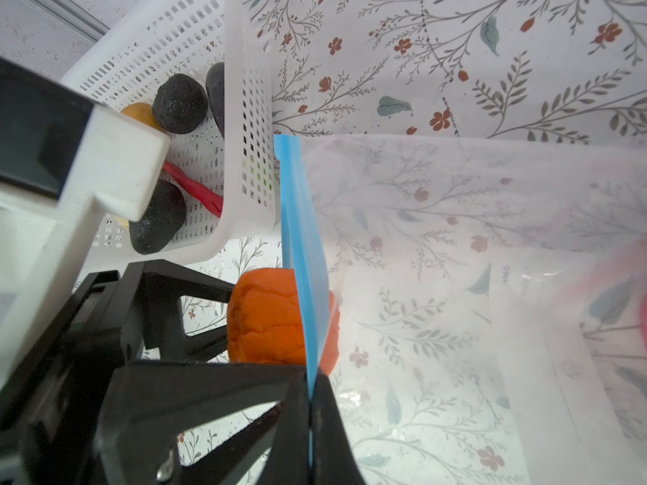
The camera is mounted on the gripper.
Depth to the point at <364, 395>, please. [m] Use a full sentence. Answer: Measured from the camera, the point at <364, 395> is 0.234 m away.
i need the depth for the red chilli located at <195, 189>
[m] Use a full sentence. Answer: Measured from the camera, the red chilli located at <195, 189> is 0.325 m away.
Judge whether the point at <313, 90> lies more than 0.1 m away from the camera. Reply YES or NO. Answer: YES
